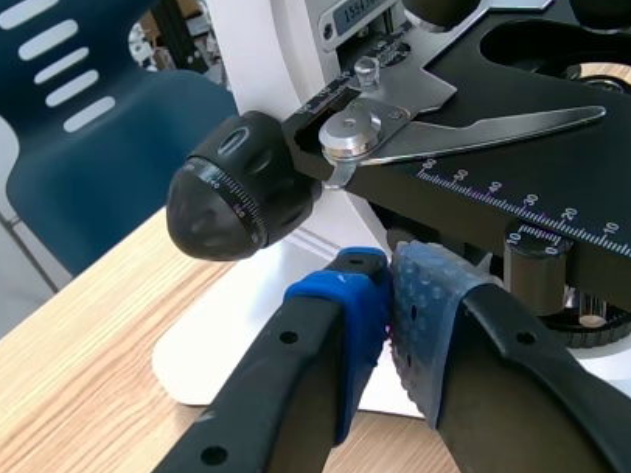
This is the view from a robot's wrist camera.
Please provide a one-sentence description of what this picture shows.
A gripper with blue-covered fingertips is positioned in front of a microscope that stands on a wooden table, with a chair in the background.
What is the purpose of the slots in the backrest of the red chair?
The chair is blue, not red.
In this picture, how far from the camera is the spot at (247, 91) in centimetres?
25.5 cm
Looking at this photo, what's the depth of the black knob at pixel (240, 198) in centimetres?
24.0 cm
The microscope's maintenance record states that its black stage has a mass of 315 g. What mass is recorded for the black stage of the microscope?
The recorded mass of the black stage is 315 g.
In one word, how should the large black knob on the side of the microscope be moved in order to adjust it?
Rotate
depth from camera for the stage clip at pixel (487, 129)
(Unit: centimetres)
16.6 cm
